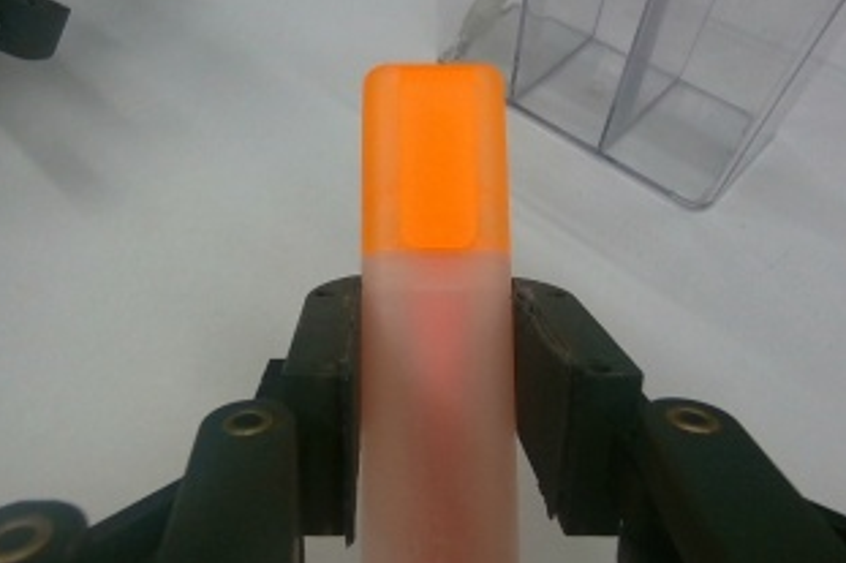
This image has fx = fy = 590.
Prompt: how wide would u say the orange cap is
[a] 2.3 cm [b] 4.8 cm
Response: [a]

